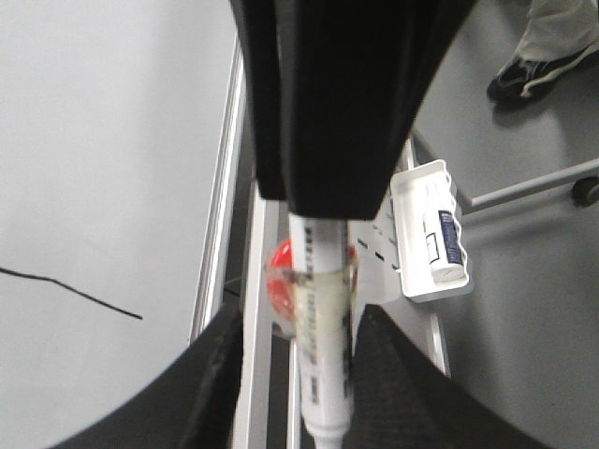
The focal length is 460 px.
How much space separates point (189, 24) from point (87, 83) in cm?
14.2

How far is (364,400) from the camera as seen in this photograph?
0.377 ft

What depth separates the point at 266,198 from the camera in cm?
13.4

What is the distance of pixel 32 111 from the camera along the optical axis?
24.9 cm

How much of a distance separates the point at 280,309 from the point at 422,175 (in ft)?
1.931

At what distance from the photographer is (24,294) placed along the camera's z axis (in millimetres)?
216

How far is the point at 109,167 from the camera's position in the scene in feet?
0.908

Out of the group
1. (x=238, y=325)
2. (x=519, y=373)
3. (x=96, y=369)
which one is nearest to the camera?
(x=238, y=325)

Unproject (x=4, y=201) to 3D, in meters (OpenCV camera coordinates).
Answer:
(-0.141, -0.002, 0.222)

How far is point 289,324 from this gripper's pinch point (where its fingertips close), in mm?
12

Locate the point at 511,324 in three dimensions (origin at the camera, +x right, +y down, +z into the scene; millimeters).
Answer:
(439, 246, 965)

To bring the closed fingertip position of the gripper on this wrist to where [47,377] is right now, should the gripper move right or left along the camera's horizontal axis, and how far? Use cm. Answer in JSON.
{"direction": "left", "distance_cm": 11.5}

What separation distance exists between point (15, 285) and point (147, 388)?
6.84 inches

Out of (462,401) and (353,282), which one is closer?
(462,401)

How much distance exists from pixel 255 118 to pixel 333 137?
3.3 centimetres

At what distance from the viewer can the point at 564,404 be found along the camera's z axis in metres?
0.848

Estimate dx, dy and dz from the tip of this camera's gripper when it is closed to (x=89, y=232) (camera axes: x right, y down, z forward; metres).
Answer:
(-0.114, -0.019, 0.136)

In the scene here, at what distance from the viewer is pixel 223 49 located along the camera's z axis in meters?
0.424

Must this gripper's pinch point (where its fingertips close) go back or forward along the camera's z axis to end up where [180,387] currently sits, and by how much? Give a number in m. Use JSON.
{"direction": "back", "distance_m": 0.040}

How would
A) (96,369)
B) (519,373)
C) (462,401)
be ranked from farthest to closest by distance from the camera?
(519,373) → (96,369) → (462,401)

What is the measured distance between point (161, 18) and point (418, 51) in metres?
0.331

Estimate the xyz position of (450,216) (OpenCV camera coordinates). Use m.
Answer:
(0.199, 0.014, 0.611)

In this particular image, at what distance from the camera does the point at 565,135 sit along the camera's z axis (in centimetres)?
111.0

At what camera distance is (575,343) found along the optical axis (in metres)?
0.883

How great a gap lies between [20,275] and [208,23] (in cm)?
28.7

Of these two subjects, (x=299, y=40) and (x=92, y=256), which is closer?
(x=299, y=40)

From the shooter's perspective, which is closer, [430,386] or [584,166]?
[430,386]
